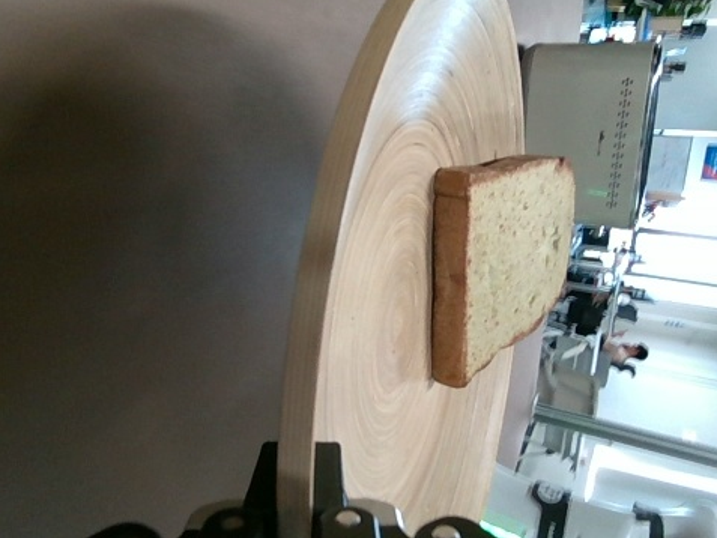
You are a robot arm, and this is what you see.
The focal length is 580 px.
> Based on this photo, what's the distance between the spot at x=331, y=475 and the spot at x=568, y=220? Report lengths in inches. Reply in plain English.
Measured point to point, the spot at x=331, y=475 and the spot at x=568, y=220 are 11.8 inches apart.
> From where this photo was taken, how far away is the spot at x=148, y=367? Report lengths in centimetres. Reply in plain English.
The distance from the camera to the spot at x=148, y=367 is 24.9 centimetres.
